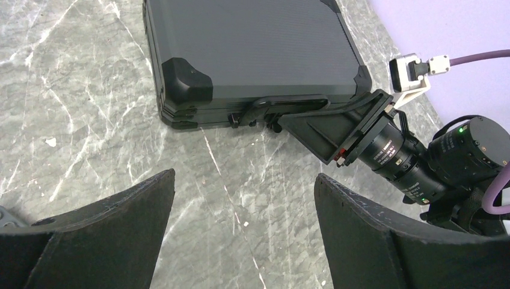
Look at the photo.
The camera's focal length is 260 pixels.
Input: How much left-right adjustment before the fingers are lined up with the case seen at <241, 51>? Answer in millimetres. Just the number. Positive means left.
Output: 13
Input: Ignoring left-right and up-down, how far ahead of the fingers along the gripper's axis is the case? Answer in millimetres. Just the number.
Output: 226
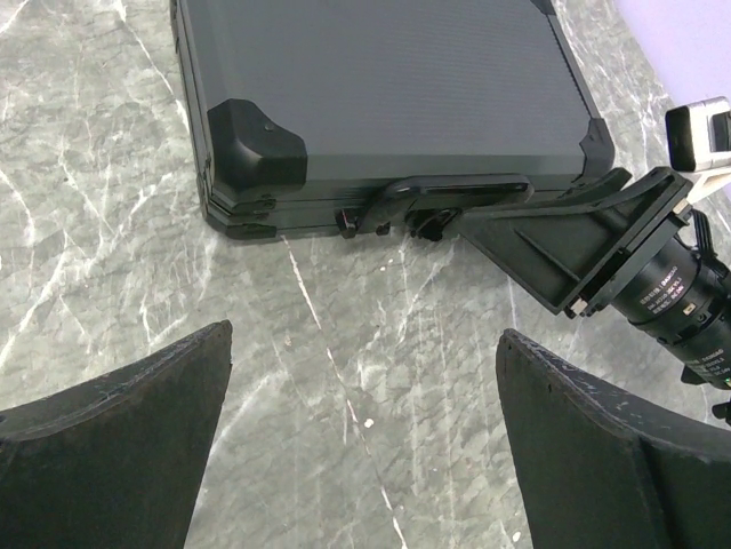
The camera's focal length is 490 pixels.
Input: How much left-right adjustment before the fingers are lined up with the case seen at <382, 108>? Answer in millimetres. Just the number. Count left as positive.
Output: -4
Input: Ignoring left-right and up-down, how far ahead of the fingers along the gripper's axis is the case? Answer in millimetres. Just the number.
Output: 213
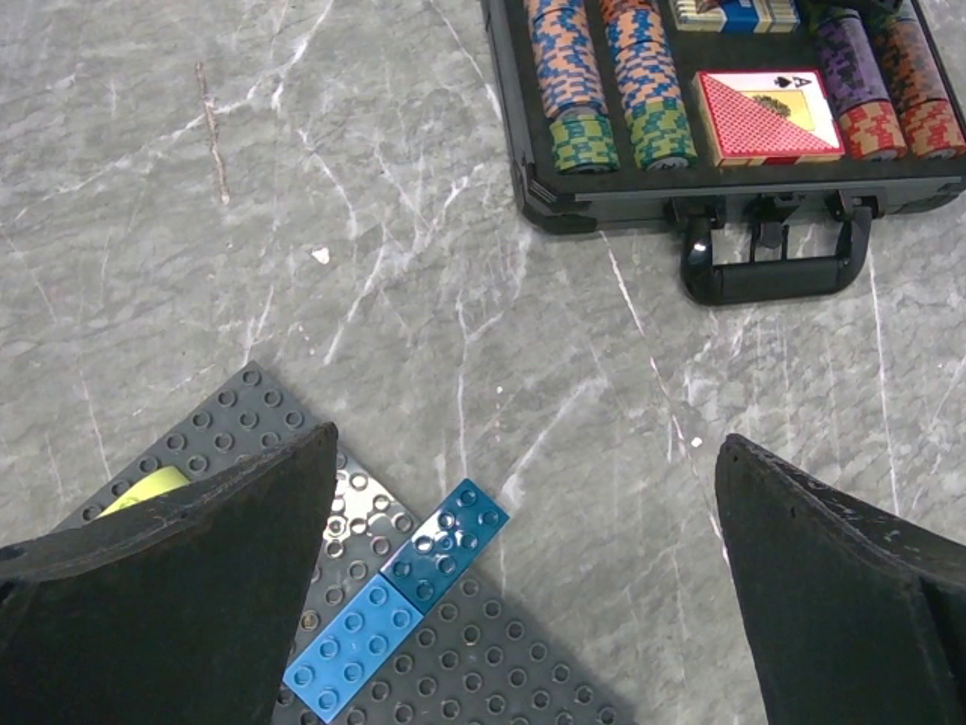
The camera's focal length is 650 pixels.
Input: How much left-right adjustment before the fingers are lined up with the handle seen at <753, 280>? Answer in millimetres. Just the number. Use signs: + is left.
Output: -137
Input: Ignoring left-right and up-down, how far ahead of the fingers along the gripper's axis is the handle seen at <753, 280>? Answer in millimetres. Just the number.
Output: 234
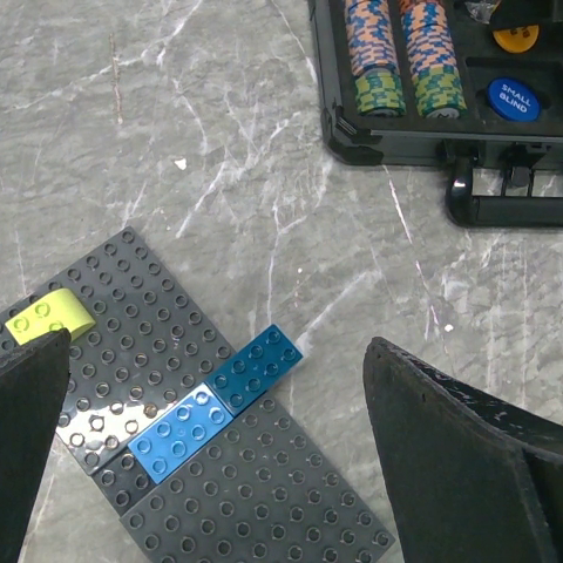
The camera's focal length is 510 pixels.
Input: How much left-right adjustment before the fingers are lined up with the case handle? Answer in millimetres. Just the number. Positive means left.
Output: -230
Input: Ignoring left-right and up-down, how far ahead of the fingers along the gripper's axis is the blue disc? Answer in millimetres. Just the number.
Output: 325
